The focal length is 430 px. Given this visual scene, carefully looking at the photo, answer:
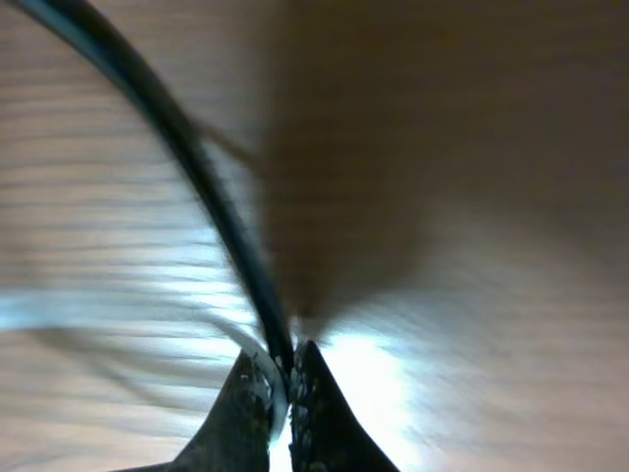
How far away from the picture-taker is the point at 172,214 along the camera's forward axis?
9.4 centimetres

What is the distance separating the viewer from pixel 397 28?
79mm

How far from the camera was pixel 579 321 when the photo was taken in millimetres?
98

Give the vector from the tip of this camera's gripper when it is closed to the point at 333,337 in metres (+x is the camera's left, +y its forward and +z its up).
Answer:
(-0.014, 0.009, 0.010)

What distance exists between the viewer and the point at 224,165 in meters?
0.090

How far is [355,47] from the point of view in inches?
3.18

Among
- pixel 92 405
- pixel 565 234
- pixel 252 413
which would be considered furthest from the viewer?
pixel 92 405

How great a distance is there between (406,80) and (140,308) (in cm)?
8.1

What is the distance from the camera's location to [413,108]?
84 mm

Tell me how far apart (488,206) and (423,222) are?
13 millimetres

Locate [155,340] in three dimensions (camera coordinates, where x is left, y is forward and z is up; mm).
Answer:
(41, 107, -27)

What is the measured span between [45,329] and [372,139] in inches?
3.87

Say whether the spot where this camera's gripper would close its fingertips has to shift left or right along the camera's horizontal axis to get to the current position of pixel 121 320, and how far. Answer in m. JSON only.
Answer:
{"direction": "left", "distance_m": 0.040}

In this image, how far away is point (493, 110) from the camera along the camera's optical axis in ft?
0.274

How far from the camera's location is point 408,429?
0.364ft

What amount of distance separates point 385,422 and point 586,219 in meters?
0.066

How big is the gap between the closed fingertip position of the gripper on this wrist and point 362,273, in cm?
3.3

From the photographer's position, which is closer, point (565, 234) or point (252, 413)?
point (252, 413)

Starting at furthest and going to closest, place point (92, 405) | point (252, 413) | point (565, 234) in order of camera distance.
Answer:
point (92, 405) → point (565, 234) → point (252, 413)

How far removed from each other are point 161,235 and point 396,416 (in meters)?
0.074

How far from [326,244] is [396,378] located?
3.9 centimetres

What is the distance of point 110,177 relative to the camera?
92mm

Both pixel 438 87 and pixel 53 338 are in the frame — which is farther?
pixel 53 338

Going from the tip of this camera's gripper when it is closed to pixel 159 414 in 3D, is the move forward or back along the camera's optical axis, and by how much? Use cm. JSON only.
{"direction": "forward", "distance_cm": 2.1}

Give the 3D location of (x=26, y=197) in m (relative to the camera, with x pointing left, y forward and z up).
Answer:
(0.069, 0.095, 0.009)

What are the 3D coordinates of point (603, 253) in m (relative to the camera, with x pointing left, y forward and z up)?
(-0.058, 0.092, -0.004)
